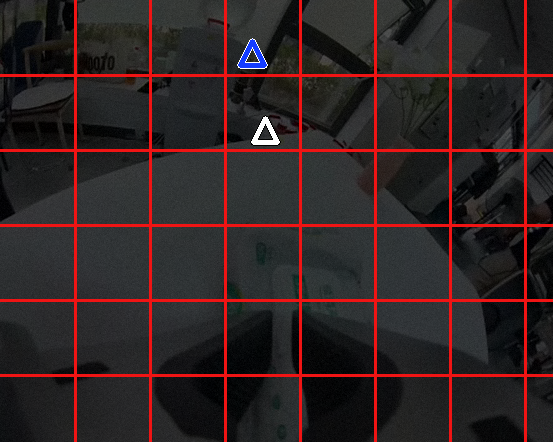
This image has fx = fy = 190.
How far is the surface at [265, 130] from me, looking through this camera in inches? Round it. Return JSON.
{"answer_in": 44}
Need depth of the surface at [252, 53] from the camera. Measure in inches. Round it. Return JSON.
{"answer_in": 42}
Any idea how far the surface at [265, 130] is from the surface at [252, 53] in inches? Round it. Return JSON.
{"answer_in": 26}
